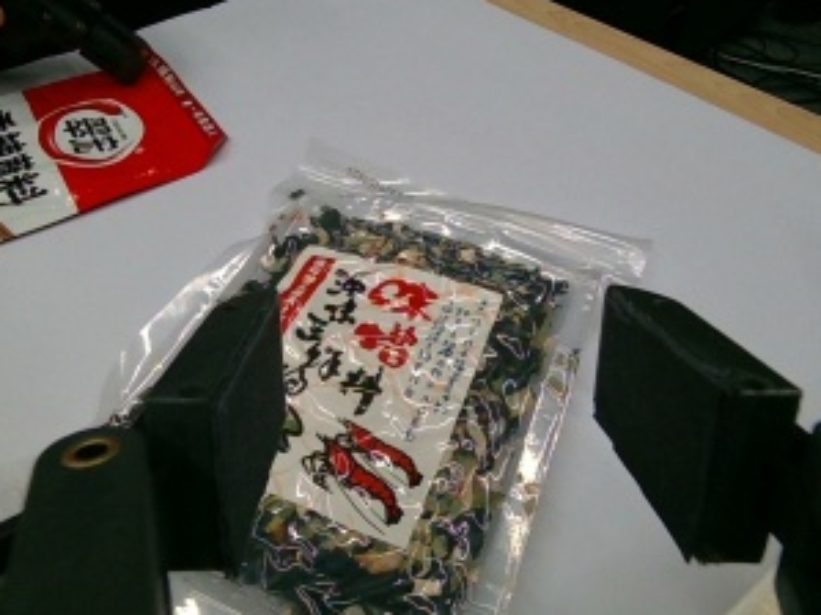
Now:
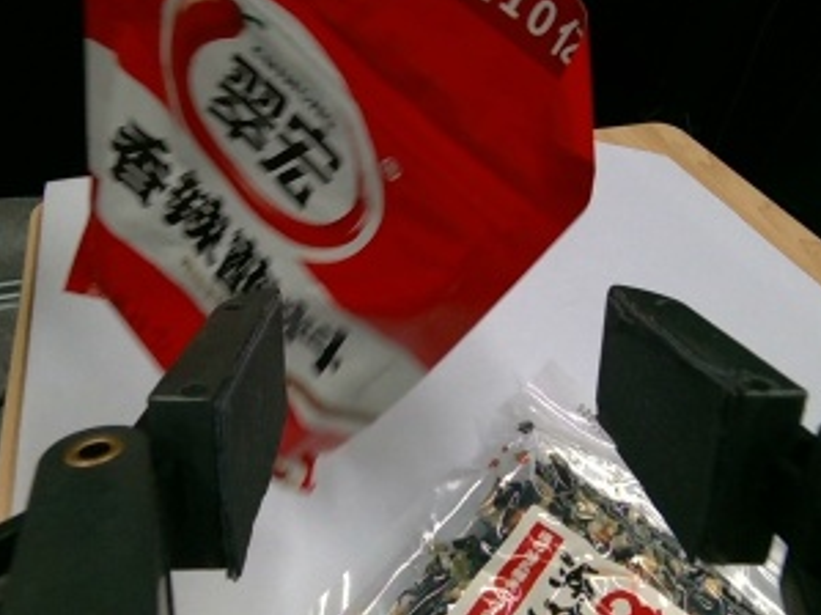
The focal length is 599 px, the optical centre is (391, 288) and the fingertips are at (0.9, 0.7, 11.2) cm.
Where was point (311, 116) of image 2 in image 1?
out of view
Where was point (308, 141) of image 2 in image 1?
out of view
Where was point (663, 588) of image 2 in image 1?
[425, 267]
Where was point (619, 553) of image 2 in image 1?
[387, 256]
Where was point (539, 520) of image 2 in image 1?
[313, 253]
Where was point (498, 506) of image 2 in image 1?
[277, 256]
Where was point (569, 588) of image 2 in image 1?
[345, 291]
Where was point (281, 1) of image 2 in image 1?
out of view
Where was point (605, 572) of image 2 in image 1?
[374, 271]
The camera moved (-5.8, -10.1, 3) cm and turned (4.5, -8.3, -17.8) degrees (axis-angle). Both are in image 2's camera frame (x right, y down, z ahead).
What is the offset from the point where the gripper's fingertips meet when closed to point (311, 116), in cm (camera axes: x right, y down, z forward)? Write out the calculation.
In image 1: out of view, so can't triangulate
Depth ≈ 15.6 cm
Right of the camera = (x - centre x) * depth / focal length = (311 - 391) * 15.6 / 599 = -2.1 cm
Down from the camera = (y - centre y) * depth / focal length = (116 - 288) * 15.6 / 599 = -4.5 cm
From the fingertips = (right, down, depth) - fingertips = (-2.1, -4.5, 15.6) - (0.9, 0.7, 11.2) = (-3.0, -5.2, 4.4) cm
Would the fingertips close on that exact spot? no
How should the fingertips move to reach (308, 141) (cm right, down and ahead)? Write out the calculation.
In image 1: out of view, so can't triangulate
Depth ≈ 15.9 cm
Right of the camera = (x - centre x) * depth / focal length = (308 - 391) * 15.9 / 599 = -2.2 cm
Down from the camera = (y - centre y) * depth / focal length = (141 - 288) * 15.9 / 599 = -3.9 cm
From the fingertips = (right, down, depth) - fingertips = (-2.2, -3.9, 15.9) - (0.9, 0.7, 11.2) = (-3.1, -4.6, 4.7) cm
Would the fingertips close on that exact spot? no
